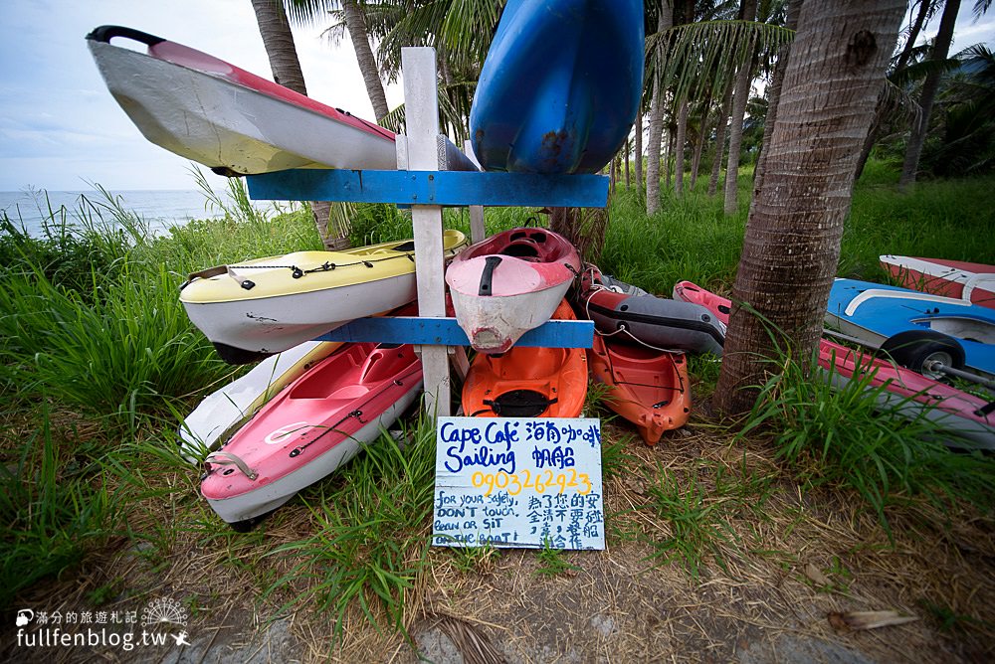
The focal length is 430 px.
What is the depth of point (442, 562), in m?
1.747
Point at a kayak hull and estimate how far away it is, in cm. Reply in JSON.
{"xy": [234, 113], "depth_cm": 169.3}
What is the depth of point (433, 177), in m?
2.031
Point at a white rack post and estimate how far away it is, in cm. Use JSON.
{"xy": [425, 214], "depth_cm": 210.8}
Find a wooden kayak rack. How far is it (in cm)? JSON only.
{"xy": [428, 205], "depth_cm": 208.8}
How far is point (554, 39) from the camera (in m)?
1.534
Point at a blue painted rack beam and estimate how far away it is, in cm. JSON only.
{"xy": [431, 187], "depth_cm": 204.3}
